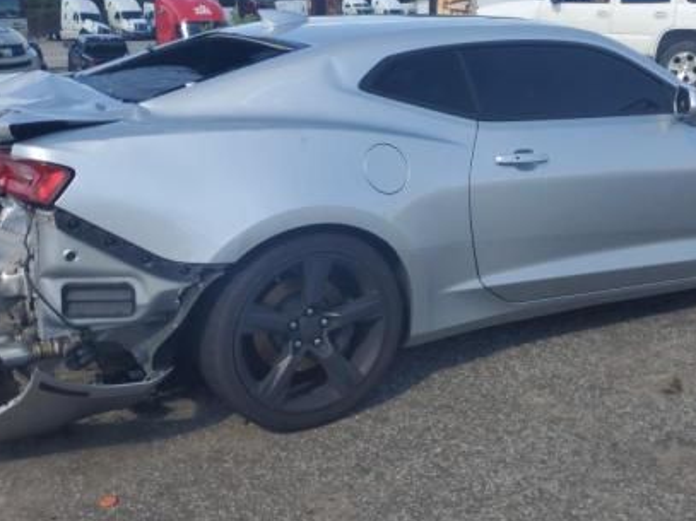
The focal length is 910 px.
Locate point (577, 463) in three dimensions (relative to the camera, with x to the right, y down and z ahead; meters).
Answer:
(0.78, 0.69, 3.10)

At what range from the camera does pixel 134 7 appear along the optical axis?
49.7 meters

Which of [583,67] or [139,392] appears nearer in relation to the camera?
[139,392]

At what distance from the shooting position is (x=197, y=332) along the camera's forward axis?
3227mm

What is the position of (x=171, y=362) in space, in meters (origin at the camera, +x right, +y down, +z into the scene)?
(-0.61, 0.36, 3.25)

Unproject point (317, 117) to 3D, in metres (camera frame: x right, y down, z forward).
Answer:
(-0.11, -0.53, 3.36)

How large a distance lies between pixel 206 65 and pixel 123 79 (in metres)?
0.37

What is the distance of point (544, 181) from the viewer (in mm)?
3677

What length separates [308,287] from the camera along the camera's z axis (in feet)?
10.8

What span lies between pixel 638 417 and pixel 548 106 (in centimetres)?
134

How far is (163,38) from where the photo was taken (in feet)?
57.2

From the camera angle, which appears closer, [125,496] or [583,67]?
[125,496]

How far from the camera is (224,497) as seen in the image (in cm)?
298

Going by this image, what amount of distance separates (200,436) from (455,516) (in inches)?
40.6

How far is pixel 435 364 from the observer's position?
395 centimetres

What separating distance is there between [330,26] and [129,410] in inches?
70.8

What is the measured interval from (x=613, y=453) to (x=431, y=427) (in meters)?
0.66

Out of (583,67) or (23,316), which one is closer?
(23,316)

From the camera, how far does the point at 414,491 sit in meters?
2.98

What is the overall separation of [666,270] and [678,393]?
2.36 feet

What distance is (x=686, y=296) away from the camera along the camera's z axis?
4.64 metres
